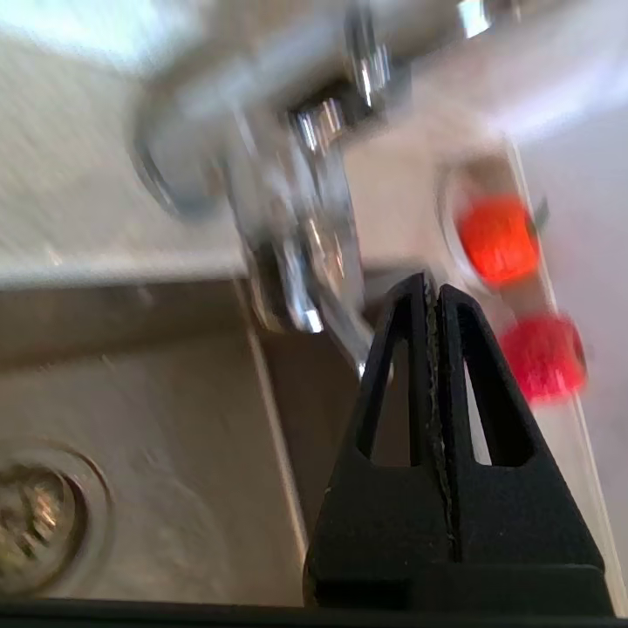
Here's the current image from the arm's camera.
The picture puts the red fruit located at (542, 357) at a depth of 47 cm.
The 3D distance between the drain and the orange fruit located at (500, 241) comes to 41 cm.
The picture puts the drain at a depth of 37 cm.
Of the chrome tap and the orange fruit located at (500, 241), the more distant from the viewpoint is the orange fruit.
